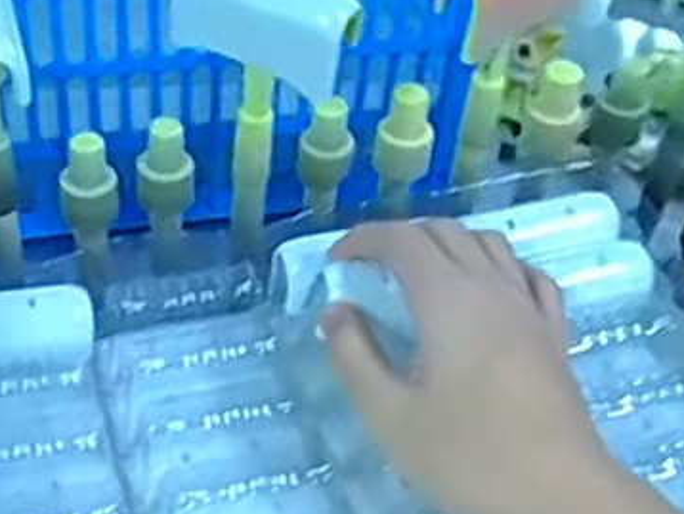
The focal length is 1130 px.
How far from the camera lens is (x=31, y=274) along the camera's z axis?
52.2 centimetres

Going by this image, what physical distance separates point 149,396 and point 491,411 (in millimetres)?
147

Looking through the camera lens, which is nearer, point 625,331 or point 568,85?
point 625,331

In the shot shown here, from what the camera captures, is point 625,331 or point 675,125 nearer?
point 625,331

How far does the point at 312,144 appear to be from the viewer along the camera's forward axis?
524 millimetres

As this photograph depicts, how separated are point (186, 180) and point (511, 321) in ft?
0.580

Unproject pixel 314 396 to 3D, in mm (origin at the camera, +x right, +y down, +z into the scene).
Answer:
(-12, 59, 479)

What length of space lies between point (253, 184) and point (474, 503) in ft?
0.655

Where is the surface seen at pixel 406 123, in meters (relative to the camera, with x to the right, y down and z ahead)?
(0.029, -0.062, 0.532)

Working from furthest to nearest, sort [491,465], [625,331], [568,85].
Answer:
[568,85]
[625,331]
[491,465]

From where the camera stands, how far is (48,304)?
452mm

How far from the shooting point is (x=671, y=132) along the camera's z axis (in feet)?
2.009

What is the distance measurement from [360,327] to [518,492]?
87mm

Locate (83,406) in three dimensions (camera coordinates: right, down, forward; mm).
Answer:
(-106, 61, 456)

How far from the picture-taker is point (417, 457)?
0.397 meters

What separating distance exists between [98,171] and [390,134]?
139 millimetres

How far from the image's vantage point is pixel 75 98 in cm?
66.7

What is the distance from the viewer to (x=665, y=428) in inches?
19.01

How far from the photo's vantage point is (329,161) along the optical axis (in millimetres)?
523

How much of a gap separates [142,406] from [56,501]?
0.054m

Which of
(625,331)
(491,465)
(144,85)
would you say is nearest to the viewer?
(491,465)

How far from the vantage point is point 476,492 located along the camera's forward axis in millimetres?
385

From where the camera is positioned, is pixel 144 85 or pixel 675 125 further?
pixel 144 85
